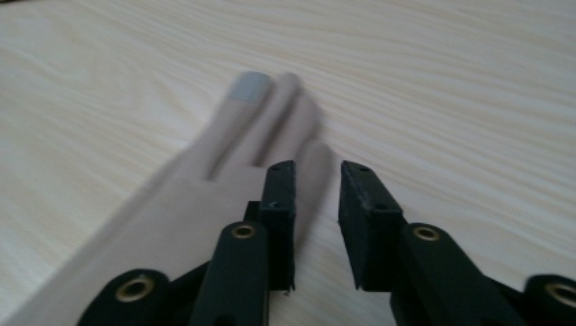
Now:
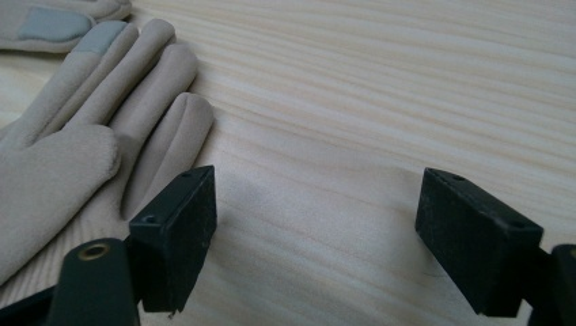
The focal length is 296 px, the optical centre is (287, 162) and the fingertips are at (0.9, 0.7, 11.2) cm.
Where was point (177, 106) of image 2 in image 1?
[307, 150]
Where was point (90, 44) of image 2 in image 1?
[241, 92]
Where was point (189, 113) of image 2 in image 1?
[315, 156]
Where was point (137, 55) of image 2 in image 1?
[276, 103]
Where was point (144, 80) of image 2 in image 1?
[283, 127]
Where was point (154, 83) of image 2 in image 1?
[290, 129]
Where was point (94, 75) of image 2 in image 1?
[245, 121]
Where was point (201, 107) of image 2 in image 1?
[323, 151]
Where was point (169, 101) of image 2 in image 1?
[300, 144]
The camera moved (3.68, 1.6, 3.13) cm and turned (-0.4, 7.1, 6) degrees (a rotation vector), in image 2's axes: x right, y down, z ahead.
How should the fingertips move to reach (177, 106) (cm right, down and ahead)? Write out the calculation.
Same point in image 1: (307, 150)
Lens distortion: small
With the camera's turn undone = (307, 150) rotated by (0.4, -7.1, -6) degrees = (269, 148)
Disparity in x = 269 - 177 = 92 px
Pixels from centre = 269 - 287 = -18 px
Depth = (focal length * move right - pixels from centre * move ahead) / disparity = (296 * 3.68 - (-18) * 3.13) / 92 = (1089.28 - (-56.34)) / 92 = 1145.62 / 92 = 12.5 cm
Right of the camera = (x - centre x) * depth / focal length = (177 - 287) * 12.5 / 296 = -4.6 cm
Down from the camera = (y - centre y) * depth / focal length = (106 - 162) * 12.5 / 296 = -2.4 cm
From the fingertips = (right, down, depth) - fingertips = (-4.6, -2.4, 12.5) - (0.9, 0.7, 11.2) = (-5.5, -3.1, 1.3) cm
If I closed now, would that point be between the fingertips? no
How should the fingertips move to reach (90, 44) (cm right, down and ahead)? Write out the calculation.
Same point in image 1: (241, 92)
Lens distortion: small
With the camera's turn undone = (241, 92) rotated by (0.4, -7.1, -6) degrees = (195, 95)
Disparity in x = 195 - 90 = 105 px
Pixels from centre = 195 - 287 = -92 px
Depth = (focal length * move right - pixels from centre * move ahead) / disparity = (296 * 3.68 - (-92) * 3.13) / 105 = (1089.28 - (-287.96)) / 105 = 1377.24 / 105 = 13.1 cm
Right of the camera = (x - centre x) * depth / focal length = (90 - 287) * 13.1 / 296 = -8.7 cm
Down from the camera = (y - centre y) * depth / focal length = (44 - 162) * 13.1 / 296 = -5.2 cm
From the fingertips = (right, down, depth) - fingertips = (-8.7, -5.2, 13.1) - (0.9, 0.7, 11.2) = (-9.6, -5.9, 1.9) cm
If I closed now, would that point be between the fingertips? no
